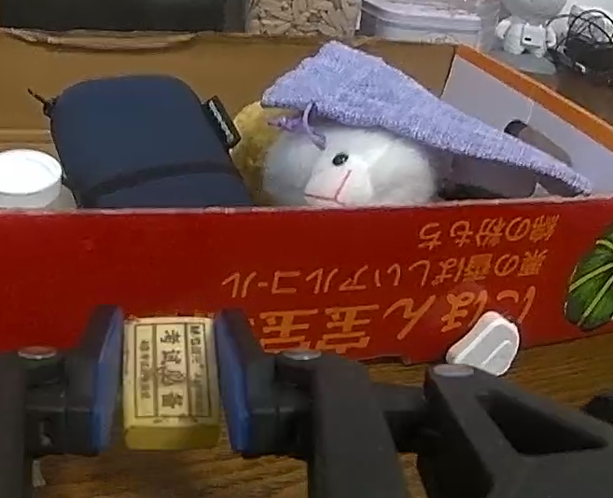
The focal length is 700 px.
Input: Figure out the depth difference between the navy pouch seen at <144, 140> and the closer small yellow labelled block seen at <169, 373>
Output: 14.0 centimetres
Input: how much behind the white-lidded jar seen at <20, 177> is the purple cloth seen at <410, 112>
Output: 4.1 centimetres
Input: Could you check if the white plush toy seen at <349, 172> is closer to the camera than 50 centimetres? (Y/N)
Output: Y
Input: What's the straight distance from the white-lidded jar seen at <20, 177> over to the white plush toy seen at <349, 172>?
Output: 12.2 centimetres
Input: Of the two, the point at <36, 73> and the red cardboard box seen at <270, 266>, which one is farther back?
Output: the point at <36, 73>
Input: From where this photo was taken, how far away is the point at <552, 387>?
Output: 25.8 centimetres
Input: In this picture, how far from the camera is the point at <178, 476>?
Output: 19.8 centimetres
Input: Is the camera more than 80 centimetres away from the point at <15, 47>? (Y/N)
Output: N
